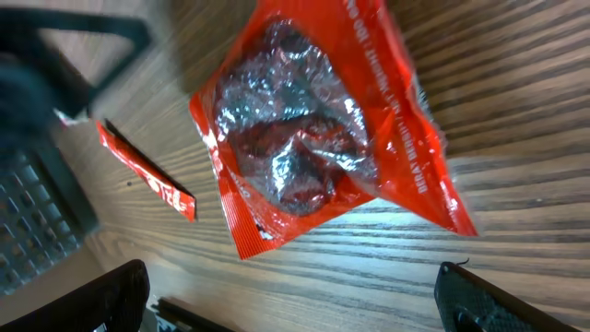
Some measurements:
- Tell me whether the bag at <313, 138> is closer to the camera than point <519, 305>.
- no
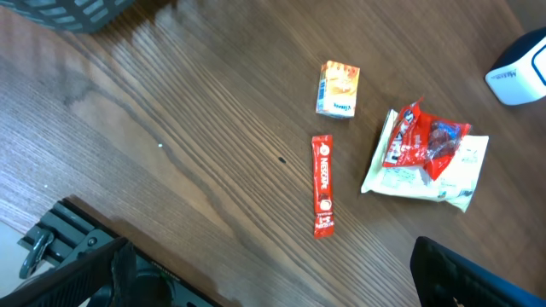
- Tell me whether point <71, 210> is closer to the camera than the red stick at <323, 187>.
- yes
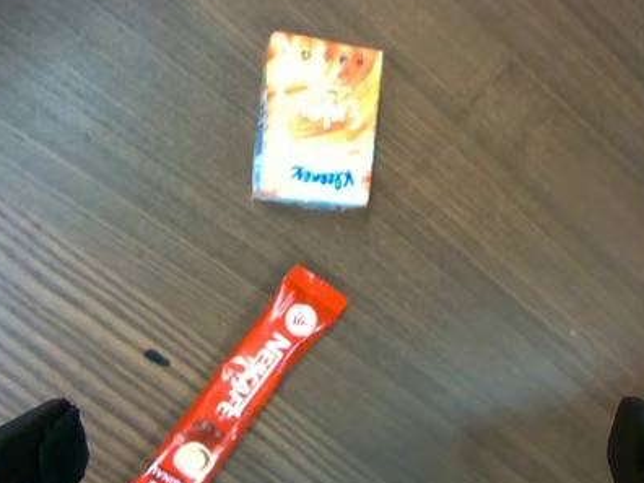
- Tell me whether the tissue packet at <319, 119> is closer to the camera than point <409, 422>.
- yes
